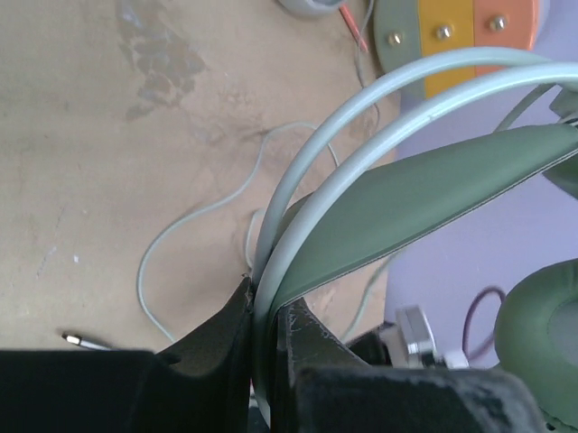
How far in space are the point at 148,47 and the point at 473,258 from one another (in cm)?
67.0

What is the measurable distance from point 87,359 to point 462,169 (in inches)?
5.18

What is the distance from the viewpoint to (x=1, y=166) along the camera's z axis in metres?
0.309

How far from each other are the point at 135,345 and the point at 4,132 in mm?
239

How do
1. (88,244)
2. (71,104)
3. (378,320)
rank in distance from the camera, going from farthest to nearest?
(378,320) > (88,244) > (71,104)

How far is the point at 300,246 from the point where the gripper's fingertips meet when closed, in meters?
0.036

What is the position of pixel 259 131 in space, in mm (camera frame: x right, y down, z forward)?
(-39, -112, 513)

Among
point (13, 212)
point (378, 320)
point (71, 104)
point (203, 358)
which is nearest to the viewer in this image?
point (203, 358)

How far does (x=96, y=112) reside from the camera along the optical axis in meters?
0.358

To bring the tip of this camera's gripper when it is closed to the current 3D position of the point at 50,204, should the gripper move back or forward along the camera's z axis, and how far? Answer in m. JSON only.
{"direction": "forward", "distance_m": 0.190}

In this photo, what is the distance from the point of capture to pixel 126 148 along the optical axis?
38.4 centimetres

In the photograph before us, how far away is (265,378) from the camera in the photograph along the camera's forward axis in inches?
4.46

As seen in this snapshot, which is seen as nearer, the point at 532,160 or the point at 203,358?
the point at 203,358

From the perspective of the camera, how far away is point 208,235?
47.1 cm

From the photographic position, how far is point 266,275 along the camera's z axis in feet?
0.382

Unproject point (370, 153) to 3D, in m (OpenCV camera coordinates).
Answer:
(0.026, -0.020, 0.123)

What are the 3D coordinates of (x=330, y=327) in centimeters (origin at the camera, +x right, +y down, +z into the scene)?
(7.6, 20.0, 69.9)

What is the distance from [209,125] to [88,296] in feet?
0.731

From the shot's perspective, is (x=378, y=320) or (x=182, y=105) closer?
(x=182, y=105)

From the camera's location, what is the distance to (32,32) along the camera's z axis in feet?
1.035

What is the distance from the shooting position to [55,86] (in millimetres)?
332

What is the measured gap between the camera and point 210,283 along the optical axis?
18.92 inches

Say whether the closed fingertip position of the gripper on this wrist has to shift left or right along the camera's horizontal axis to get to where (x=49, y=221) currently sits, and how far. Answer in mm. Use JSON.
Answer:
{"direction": "left", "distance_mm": 204}

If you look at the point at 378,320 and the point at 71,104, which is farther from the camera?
the point at 378,320

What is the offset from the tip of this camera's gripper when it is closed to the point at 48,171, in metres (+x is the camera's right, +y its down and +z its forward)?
(-0.202, -0.065, 0.187)

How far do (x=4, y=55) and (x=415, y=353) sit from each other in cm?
41.5

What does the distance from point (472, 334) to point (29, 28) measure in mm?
824
